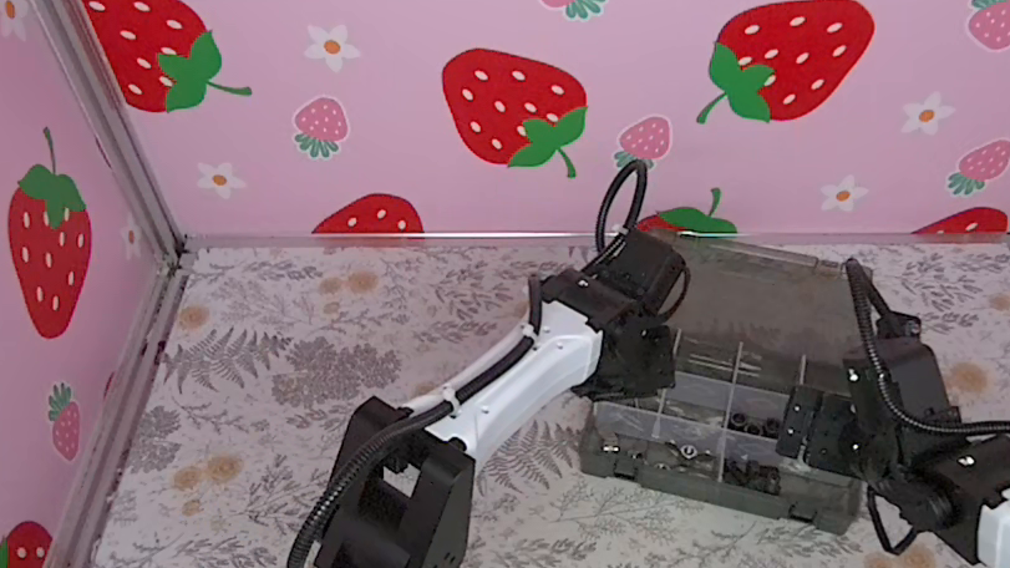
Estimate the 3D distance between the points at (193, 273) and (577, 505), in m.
0.608
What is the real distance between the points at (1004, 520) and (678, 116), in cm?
69.3
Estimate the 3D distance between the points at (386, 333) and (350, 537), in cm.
54.5
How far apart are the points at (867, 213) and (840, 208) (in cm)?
4.1
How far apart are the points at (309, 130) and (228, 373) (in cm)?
31.7
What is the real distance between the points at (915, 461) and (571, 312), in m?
0.281
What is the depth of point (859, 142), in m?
1.162
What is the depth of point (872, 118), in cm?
113.2
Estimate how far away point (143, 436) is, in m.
1.048
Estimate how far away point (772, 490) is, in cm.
97.8
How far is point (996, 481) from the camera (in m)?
0.600
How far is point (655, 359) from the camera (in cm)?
90.9
